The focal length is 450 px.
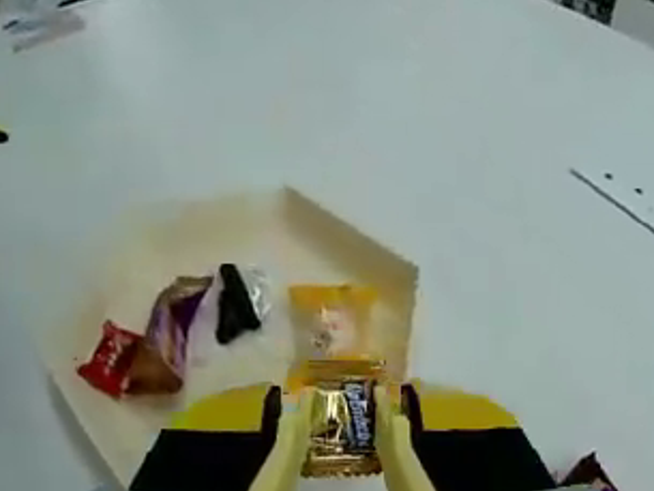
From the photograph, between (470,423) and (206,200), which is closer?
(470,423)

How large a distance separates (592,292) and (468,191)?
13.4 cm

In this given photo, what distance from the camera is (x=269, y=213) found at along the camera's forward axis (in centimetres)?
31.7

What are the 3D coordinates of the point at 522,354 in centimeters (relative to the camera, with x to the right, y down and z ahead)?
(11.7, 6.9, 25.4)

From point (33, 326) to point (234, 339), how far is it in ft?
0.474

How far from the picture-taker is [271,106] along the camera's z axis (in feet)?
1.492

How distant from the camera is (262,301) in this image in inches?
10.93

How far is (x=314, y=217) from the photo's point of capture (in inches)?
11.82

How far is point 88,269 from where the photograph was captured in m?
0.296

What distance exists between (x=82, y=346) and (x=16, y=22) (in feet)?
3.074

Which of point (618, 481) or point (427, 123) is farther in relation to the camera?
point (427, 123)

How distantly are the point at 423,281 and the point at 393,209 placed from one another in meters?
0.074

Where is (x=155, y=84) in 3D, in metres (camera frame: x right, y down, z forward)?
(-0.209, -0.188, 0.494)

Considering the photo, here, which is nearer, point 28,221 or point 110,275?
point 110,275

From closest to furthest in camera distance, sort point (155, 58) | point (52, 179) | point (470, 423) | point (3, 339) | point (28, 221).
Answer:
point (470, 423)
point (3, 339)
point (28, 221)
point (52, 179)
point (155, 58)

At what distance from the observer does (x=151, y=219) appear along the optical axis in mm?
295

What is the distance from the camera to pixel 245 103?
0.460 meters

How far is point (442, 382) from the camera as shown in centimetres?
24.4

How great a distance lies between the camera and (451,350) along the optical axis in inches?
10.18

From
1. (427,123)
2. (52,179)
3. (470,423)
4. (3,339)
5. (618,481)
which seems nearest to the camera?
(470,423)

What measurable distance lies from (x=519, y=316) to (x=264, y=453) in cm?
24.0

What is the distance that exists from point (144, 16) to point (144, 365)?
0.715 m

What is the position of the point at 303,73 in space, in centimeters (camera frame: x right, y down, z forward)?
(-2.9, -20.4, 51.4)
